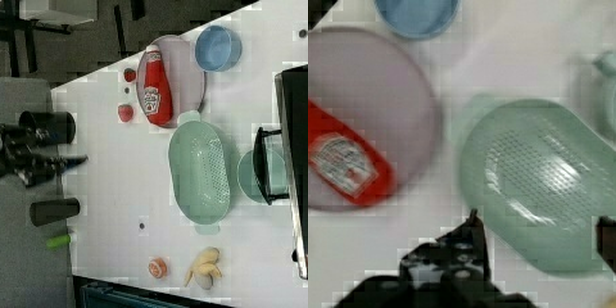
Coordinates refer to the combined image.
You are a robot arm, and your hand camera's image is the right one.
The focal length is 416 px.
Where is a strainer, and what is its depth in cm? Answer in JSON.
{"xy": [547, 176], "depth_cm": 54.3}
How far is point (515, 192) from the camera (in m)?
0.545
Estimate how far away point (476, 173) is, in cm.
54.4
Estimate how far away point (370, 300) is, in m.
0.097
